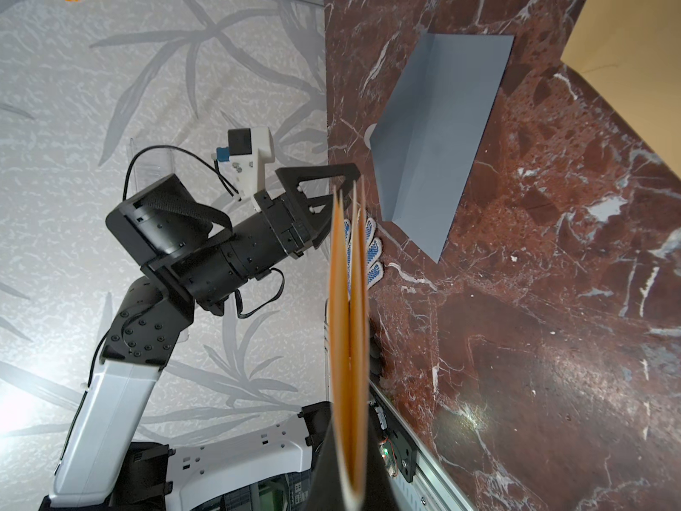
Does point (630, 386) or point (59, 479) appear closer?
point (630, 386)

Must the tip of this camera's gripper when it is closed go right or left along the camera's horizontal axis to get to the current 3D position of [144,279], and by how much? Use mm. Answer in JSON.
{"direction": "left", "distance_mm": 213}

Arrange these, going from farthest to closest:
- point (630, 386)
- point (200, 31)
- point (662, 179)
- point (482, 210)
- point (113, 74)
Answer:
point (200, 31), point (113, 74), point (482, 210), point (630, 386), point (662, 179)

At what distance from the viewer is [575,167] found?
21.0 cm

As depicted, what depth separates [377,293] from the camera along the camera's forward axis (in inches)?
20.24

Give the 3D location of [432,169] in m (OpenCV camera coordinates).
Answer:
(0.113, -0.099, 0.351)

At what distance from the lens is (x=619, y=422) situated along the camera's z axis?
0.199 m

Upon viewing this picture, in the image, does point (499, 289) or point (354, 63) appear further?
point (354, 63)

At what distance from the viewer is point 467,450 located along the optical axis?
34.2 cm

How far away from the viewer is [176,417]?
0.711 meters

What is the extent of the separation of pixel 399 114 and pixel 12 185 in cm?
67.0

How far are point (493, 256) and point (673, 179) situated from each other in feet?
0.436

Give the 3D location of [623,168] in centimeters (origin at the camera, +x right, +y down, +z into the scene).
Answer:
(18.8, -5.4, 18.5)

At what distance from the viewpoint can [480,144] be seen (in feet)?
0.932

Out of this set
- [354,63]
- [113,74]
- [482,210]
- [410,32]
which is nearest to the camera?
[482,210]

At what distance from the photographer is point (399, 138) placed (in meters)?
0.374

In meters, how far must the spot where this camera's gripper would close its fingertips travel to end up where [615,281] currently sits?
0.216

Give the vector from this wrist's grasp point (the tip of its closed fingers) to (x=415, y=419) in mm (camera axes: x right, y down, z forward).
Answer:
(113, 183, 342)

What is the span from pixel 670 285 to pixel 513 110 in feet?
0.544

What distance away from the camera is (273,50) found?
2.077 feet

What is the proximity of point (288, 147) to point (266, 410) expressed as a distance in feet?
2.150

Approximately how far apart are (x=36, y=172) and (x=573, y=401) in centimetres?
82.9

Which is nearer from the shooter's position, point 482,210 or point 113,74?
point 482,210

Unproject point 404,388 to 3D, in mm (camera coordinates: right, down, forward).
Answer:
(104, 200, 461)

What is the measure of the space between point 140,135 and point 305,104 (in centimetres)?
34.5

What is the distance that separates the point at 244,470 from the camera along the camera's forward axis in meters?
0.399

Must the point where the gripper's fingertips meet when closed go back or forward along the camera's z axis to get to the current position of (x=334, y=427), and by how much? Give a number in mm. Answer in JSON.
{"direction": "back", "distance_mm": 17}
